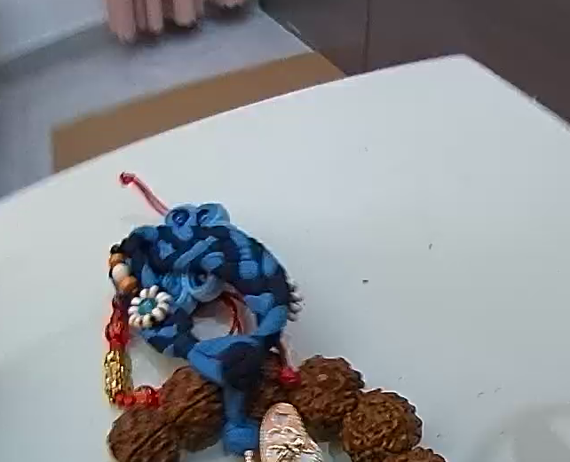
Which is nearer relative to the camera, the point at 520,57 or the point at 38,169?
the point at 520,57

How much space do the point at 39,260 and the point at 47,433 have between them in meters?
0.08

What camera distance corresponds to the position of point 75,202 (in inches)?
8.81

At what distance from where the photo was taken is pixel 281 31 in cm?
148.5

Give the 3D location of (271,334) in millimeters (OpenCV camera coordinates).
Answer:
(-4, 26, 139)

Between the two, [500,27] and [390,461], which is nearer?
[390,461]

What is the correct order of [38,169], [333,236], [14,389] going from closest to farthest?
[14,389]
[333,236]
[38,169]

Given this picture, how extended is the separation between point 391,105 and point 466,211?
80mm

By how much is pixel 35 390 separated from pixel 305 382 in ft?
0.29

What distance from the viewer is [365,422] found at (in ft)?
0.41

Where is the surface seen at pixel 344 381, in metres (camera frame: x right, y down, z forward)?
(0.015, 0.038, 0.135)

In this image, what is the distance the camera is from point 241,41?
1458 millimetres

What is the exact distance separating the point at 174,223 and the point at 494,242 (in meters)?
0.11

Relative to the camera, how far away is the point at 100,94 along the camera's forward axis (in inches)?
51.57

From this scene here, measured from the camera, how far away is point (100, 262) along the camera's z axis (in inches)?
7.67

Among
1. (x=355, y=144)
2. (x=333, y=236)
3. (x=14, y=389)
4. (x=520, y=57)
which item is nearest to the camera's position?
(x=14, y=389)

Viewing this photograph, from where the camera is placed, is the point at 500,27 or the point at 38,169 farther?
the point at 38,169

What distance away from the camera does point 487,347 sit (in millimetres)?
151

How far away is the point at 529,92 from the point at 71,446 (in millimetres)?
738

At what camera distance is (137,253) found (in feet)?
0.58

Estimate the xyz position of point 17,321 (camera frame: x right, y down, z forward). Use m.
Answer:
(-0.097, 0.026, 0.179)

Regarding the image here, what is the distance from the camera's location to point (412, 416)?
125 mm

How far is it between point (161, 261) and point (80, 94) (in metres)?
1.32
